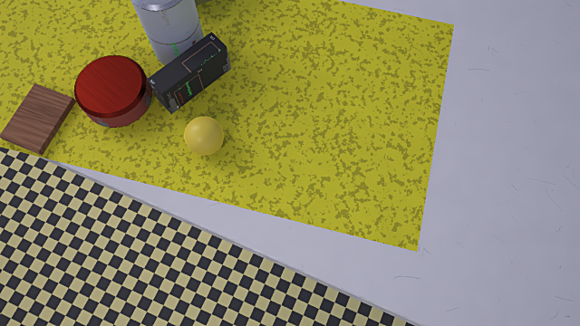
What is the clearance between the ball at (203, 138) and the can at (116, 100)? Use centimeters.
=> 6.4
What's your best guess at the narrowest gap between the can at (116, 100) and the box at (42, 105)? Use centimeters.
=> 0.9
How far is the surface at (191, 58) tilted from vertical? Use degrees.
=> 90
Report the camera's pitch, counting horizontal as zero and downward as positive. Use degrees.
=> 69
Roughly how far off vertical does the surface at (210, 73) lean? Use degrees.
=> 0
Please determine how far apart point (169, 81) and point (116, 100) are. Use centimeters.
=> 6.8
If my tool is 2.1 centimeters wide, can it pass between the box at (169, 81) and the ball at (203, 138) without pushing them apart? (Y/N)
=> Y
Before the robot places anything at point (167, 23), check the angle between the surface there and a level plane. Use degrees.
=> 90
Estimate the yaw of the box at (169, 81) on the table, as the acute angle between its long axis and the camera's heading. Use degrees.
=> 47
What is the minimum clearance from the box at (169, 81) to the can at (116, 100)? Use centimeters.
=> 0.7
